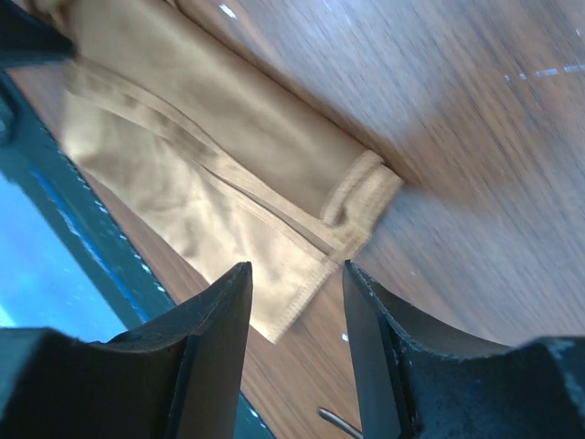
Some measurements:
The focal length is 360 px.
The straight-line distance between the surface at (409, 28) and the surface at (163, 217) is 22.7 cm.
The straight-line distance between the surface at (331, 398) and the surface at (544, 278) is 18.9 cm.
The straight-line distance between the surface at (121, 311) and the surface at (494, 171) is 39.7 cm.
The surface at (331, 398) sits 28.8 cm from the camera.
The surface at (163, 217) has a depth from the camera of 29.4 cm.
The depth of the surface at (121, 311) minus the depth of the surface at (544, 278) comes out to 23.7 cm.
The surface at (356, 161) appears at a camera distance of 18.7 cm.
